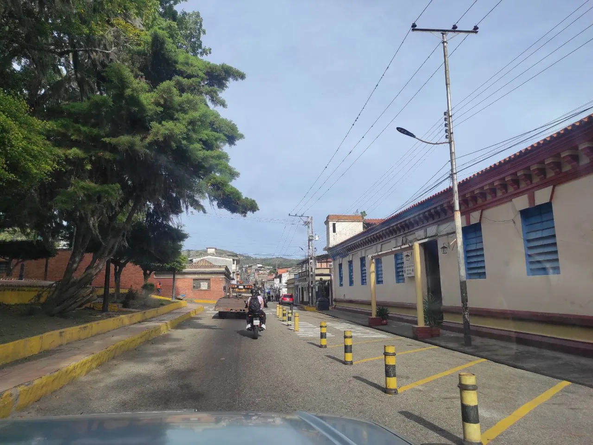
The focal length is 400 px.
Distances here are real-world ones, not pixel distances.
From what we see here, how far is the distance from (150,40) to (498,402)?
14326mm

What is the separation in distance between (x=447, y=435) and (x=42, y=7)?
12785 millimetres

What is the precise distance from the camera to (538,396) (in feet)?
21.7

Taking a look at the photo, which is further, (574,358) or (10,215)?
(10,215)

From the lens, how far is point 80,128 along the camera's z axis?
1162 cm

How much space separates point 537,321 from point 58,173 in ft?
49.4

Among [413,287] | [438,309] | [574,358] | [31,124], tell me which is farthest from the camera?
[413,287]

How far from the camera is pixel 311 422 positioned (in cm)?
269

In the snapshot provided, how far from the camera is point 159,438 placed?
2250mm

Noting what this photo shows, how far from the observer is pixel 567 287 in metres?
10.3

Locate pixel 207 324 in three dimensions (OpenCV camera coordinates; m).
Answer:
(-4.43, 5.06, 20.06)

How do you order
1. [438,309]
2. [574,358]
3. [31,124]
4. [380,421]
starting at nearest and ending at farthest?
[380,421]
[31,124]
[574,358]
[438,309]

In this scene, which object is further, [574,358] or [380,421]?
[574,358]

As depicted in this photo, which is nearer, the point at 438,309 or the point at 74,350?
the point at 74,350

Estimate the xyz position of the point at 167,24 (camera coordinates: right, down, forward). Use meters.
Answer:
(-4.91, -7.57, 15.44)

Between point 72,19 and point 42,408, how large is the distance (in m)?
9.75

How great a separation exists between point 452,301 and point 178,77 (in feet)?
43.1

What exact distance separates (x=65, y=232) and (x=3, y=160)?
571 inches

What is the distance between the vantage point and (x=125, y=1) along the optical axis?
35.4 ft

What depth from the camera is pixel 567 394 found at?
6708mm

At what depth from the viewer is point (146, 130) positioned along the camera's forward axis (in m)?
13.0

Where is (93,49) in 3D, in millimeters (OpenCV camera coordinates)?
(-6340, -5376, 12598)

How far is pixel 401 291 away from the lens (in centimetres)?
2034
